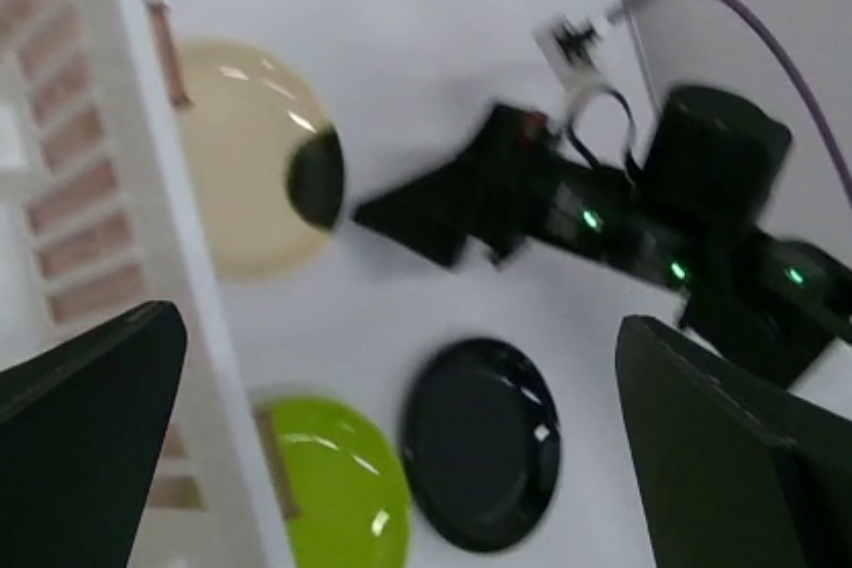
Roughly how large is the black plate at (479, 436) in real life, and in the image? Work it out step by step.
Actual span ≈ 14.6 cm
Opposite edges: (462, 341), (500, 548)
Span in the image = √((500 − 462)² + (548 − 341)²) = 210 px
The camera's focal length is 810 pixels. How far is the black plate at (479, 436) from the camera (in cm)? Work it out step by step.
Depth = focal length × actual span ÷ span in the image = 810 × 14.6 ÷ 210 = 56.3 cm
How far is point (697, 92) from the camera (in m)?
0.441
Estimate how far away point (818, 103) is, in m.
0.784
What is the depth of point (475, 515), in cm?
55.9
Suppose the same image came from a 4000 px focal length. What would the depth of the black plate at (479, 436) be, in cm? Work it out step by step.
Depth = focal length × actual span ÷ span in the image = 4000 × 14.6 ÷ 210 = 278.1 cm
